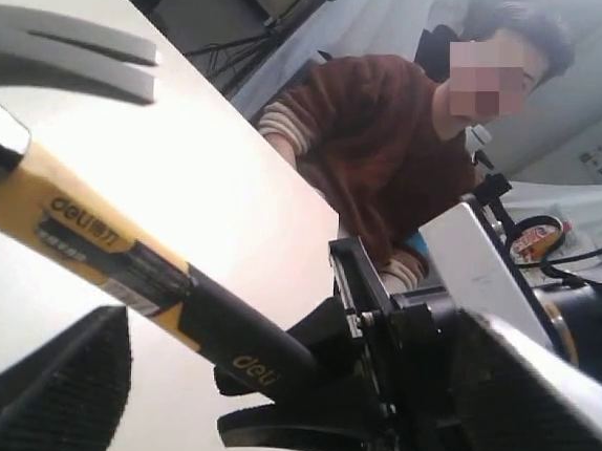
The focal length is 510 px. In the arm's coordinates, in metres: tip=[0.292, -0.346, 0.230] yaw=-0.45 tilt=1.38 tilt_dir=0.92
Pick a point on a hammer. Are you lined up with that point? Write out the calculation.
Hammer: at (95, 240)
Spot straight below the gripper: below the picture
Error right in the picture ≈ -0.039 m
Error up in the picture ≈ 0.040 m
Picture right, in the arm's axes = (cos(yaw), sin(yaw)) = (cos(-0.45), sin(-0.45)) = (0.900, -0.435)
Picture up, in the arm's axes = (-sin(yaw), cos(yaw)) = (0.435, 0.900)
Move = error right · picture right + error up · picture up = -0.039 · (0.900, -0.435) + 0.040 · (0.435, 0.900) = (-0.018, 0.053) m
Goal = tip + move = (0.292, -0.346) + (-0.018, 0.053) = (0.274, -0.293) m
Distance to move = √((-0.018)² + 0.053²) = 0.056 m
Lined up (within 0.02 m)? 0.056 ≥ 0.02, so no
